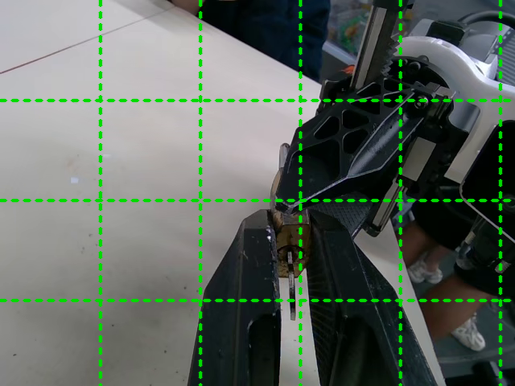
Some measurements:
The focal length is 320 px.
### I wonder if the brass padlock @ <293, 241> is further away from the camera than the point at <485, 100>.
No.

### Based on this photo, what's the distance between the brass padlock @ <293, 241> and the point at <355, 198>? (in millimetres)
48 mm.

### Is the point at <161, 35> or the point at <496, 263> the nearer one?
The point at <496, 263>.

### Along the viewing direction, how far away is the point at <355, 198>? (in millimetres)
126 mm.

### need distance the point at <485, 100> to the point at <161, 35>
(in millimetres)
421 mm.

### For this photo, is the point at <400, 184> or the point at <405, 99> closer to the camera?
The point at <405, 99>.

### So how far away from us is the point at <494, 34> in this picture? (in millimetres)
162 mm.

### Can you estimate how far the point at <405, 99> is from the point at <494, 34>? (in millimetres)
103 mm.

